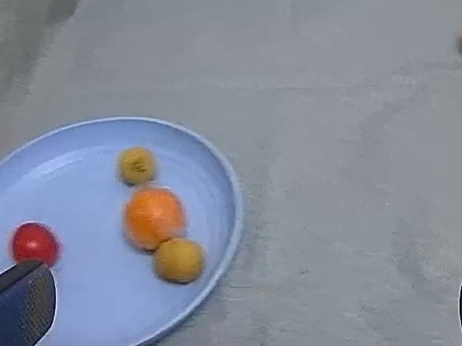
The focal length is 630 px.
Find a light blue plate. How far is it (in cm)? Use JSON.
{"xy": [113, 305], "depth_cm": 35.4}
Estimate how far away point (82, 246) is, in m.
0.391
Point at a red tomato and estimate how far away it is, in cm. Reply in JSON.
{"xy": [34, 241], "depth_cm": 37.2}
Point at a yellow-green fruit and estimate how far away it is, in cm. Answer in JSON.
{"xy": [178, 260], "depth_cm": 35.4}
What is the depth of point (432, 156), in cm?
41.9
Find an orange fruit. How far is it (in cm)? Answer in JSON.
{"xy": [154, 215], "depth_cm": 37.0}
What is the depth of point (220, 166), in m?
0.404
